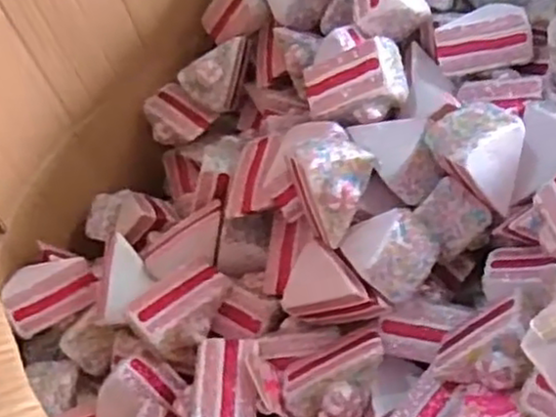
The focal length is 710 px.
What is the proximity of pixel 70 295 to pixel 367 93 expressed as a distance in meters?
0.356

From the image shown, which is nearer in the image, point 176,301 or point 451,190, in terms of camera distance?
point 451,190

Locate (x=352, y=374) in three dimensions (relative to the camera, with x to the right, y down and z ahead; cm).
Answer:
(5.8, 12.8, 54.5)

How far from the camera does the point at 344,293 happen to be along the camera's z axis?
556mm

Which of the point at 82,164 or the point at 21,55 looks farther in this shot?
the point at 82,164

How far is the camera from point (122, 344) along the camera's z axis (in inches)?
27.75

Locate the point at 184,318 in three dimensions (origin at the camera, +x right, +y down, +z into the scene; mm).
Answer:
(-79, 96, 637)

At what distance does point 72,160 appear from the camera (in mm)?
838

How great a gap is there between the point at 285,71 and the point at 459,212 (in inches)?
11.15

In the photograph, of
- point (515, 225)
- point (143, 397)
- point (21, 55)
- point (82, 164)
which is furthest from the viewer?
point (82, 164)

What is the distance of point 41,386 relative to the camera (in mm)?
680

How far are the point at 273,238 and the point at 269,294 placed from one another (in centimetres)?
5.2

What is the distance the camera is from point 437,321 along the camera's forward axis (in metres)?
0.566

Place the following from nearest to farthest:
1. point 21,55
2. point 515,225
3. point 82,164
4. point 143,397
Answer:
point 515,225, point 143,397, point 21,55, point 82,164

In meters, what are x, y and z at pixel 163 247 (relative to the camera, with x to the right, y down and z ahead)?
(-0.107, 0.038, 0.705)

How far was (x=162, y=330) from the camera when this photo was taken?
2.058ft

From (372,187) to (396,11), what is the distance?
18.3 centimetres

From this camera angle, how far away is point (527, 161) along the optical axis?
0.568 metres

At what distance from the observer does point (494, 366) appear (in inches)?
19.41

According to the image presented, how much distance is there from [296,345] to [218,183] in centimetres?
18.8

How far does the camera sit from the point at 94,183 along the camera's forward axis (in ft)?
2.864

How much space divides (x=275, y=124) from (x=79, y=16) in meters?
0.242
